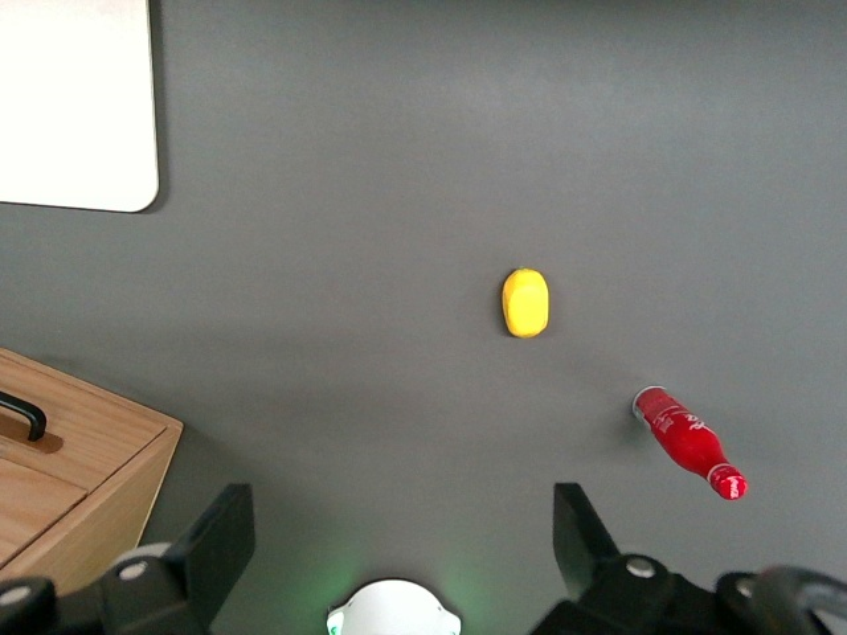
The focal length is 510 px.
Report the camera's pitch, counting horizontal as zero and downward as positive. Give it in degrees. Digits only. 75
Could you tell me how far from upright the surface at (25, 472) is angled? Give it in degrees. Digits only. 1
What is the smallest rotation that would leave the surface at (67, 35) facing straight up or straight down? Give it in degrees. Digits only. 1
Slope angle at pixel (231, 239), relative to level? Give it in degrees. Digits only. 0
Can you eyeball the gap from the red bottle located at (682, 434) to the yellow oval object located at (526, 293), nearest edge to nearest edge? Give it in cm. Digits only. 15.8
